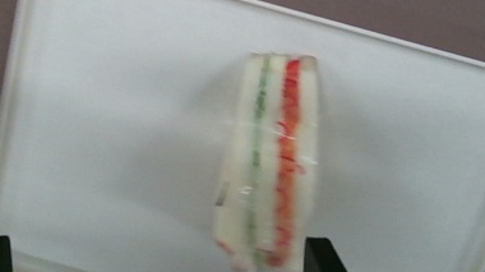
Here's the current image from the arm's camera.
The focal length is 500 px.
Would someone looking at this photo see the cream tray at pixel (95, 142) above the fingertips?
Yes.
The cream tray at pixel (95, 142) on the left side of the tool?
Yes.
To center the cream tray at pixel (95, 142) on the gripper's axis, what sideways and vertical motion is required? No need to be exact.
0.07 metres to the left, then 0.03 metres down.
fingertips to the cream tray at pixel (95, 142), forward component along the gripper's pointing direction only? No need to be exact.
0.21 metres.
